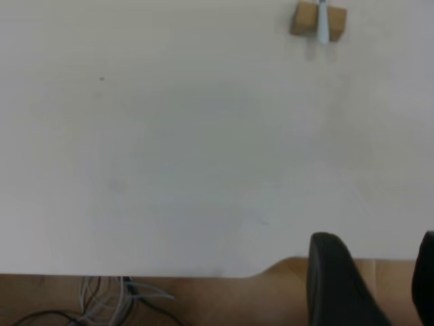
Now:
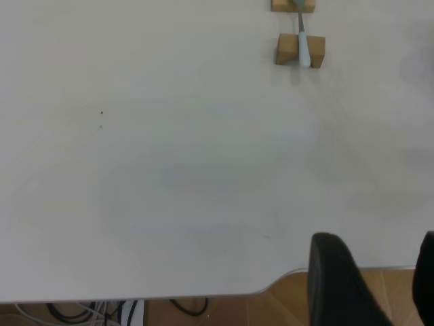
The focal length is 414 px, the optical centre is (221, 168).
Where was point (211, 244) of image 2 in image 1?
[212, 226]
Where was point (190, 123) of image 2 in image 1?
[196, 97]
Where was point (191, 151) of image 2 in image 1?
[196, 127]
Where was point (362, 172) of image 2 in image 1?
[370, 160]
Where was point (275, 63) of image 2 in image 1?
[290, 33]
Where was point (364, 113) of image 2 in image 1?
[379, 96]
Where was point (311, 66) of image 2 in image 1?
[329, 41]
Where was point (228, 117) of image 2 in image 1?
[237, 92]
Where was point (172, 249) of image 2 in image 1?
[172, 229]
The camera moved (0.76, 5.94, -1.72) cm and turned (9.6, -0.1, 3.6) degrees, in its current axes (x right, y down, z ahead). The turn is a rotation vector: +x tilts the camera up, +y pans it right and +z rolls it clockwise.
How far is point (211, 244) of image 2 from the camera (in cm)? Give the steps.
Same point in image 1: (212, 226)
Lens distortion: small
Corrected for the turn = (212, 226) rotated by (-9.6, 0.1, -3.6) degrees = (218, 300)
Disparity in y = 300 - 244 = 56 px
Pixels from centre = 300 - 168 = 132 px
Depth = (focal length * move down - pixels from centre * move ahead) / disparity = (414 * 5.94 - 132 * (-1.72)) / 56 = (2459.16 - (-227.04)) / 56 = 2686.2 / 56 = 48.0 cm
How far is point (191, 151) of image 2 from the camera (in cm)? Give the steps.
Same point in image 1: (196, 127)
Lens distortion: small
Corrected for the turn = (196, 127) rotated by (-9.6, 0.1, -3.6) degrees = (196, 198)
Disparity in y = 198 - 151 = 47 px
Pixels from centre = 198 - 168 = 30 px
Depth = (focal length * move down - pixels from centre * move ahead) / disparity = (414 * 5.94 - 30 * (-1.72)) / 47 = (2459.16 - (-51.6)) / 47 = 2510.76 / 47 = 53.4 cm
